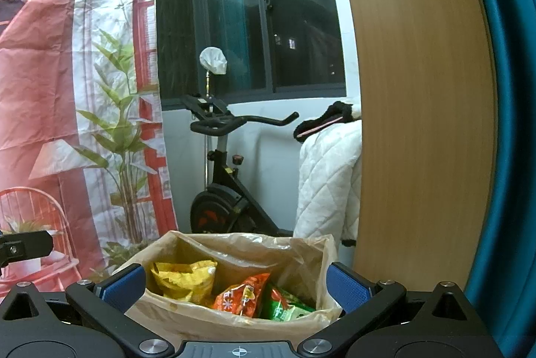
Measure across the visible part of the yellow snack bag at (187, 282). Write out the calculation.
Real size ≈ 10.0 cm
Endpoints: (157, 284), (214, 281)
Size in pixels = sqrt((214 - 157)^2 + (284 - 281)^2) = 57 px
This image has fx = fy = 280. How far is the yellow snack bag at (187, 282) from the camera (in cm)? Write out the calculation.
Depth = focal length * real size / size in pixels = 280 * 10.0 / 57 = 49.1 cm
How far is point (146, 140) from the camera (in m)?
1.15
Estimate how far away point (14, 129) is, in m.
0.73
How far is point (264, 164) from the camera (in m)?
1.55
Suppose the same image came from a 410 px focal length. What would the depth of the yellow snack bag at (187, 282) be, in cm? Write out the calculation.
Depth = focal length * real size / size in pixels = 410 * 10.0 / 57 = 71.9 cm
